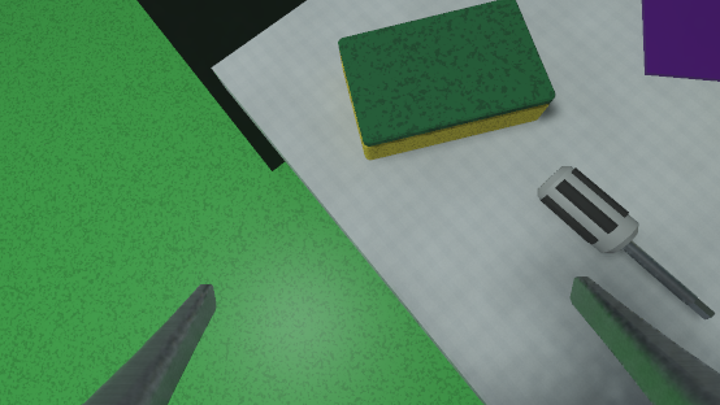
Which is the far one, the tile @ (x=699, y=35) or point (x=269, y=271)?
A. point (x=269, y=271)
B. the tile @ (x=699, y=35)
A. point (x=269, y=271)

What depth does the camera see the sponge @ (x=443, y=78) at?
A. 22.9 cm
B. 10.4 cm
A. 22.9 cm

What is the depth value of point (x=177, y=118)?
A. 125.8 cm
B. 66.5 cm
A. 125.8 cm

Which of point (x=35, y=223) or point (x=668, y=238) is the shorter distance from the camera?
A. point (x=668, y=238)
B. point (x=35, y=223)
A. point (x=668, y=238)

